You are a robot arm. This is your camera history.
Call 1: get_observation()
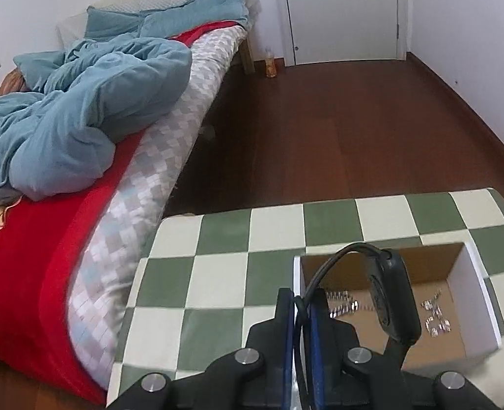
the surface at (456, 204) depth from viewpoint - 0.37 m.
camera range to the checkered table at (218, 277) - 0.38 m.
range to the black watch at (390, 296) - 0.10 m.
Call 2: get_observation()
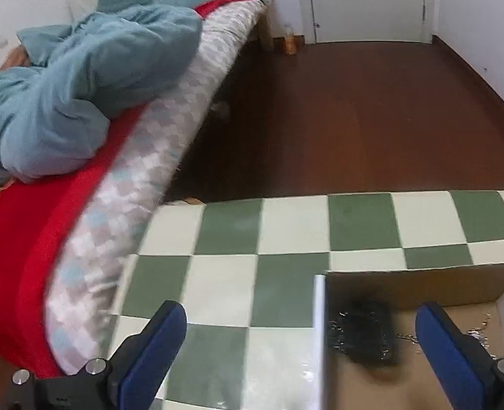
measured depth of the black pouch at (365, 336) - 0.22 m.
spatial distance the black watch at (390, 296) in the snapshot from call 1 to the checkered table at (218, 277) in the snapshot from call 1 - 0.30 m.
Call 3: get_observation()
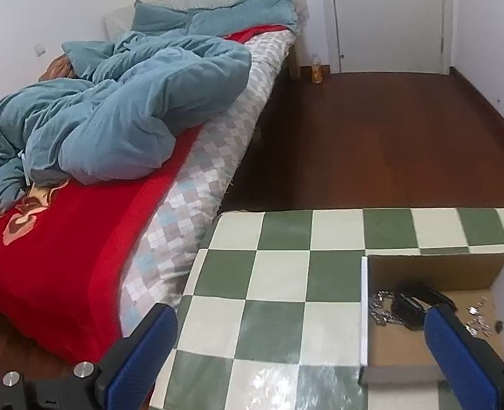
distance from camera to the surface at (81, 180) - 0.58 m.
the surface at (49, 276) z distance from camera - 0.42 m.
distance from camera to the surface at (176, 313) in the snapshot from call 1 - 0.35 m.
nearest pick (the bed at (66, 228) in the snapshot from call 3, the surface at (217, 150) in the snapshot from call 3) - The bed at (66, 228) in the snapshot from call 3.
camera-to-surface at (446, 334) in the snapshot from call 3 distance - 0.08 m.
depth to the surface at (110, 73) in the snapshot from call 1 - 0.46 m.
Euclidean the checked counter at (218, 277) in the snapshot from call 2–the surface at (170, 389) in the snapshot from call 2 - 0.13 m.
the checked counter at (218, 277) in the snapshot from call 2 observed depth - 0.31 m.
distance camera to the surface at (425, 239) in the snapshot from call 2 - 0.28 m.
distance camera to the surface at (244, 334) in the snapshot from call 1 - 0.31 m.
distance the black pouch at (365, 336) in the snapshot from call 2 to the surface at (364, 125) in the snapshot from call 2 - 1.11 m.
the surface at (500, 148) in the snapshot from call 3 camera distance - 1.12 m.
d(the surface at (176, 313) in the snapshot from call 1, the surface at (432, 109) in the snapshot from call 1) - 1.63 m.
